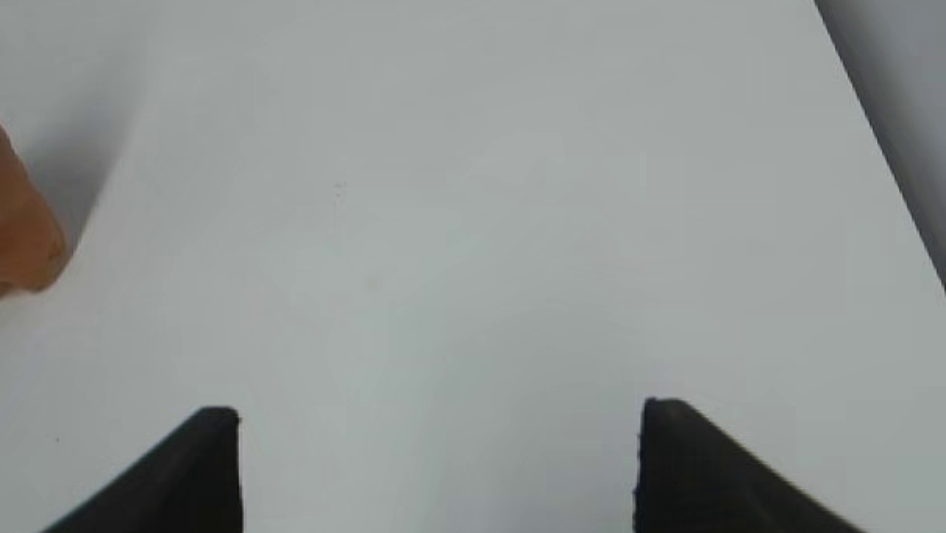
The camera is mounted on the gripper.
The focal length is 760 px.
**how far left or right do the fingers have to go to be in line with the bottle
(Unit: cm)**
Approximately 22 cm to the left.

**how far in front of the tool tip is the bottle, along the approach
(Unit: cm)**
Around 29 cm forward.

